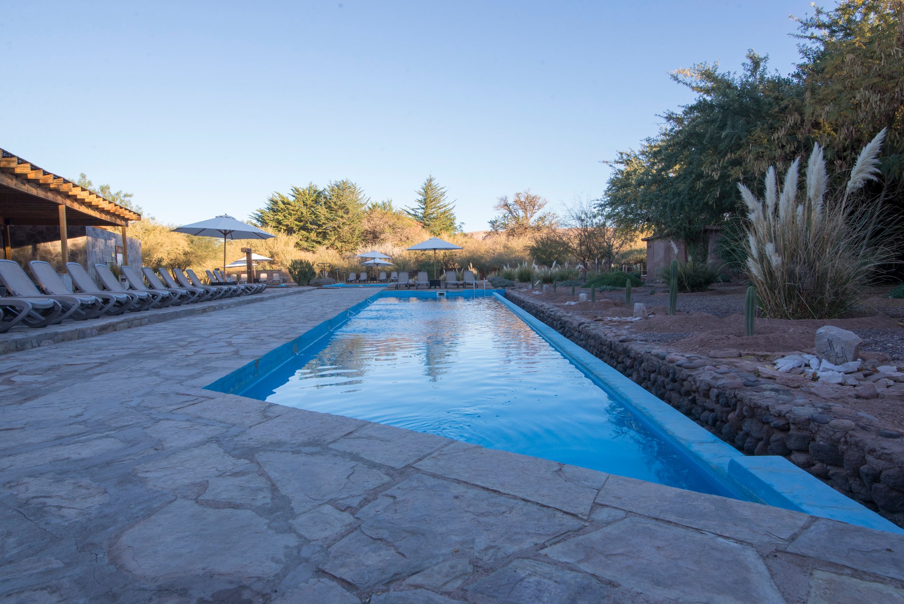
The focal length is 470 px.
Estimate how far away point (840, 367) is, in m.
2.957
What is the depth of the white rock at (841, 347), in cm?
308.2
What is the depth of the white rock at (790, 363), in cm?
322.3
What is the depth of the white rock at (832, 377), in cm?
287.3
